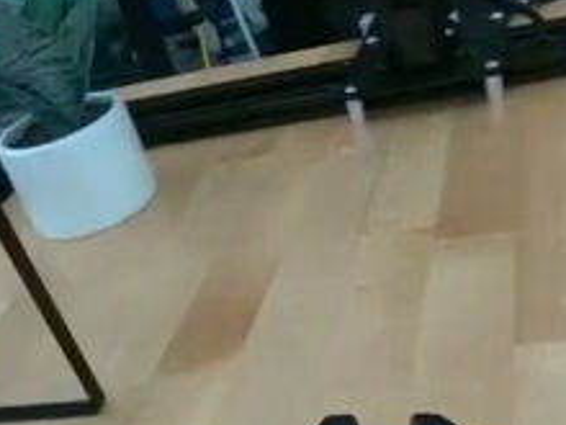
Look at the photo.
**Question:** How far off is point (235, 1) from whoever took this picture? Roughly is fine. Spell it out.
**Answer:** One hundred five centimetres

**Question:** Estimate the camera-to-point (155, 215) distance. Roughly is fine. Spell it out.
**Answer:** Sixty-five centimetres

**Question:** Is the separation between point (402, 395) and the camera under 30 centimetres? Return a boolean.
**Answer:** False

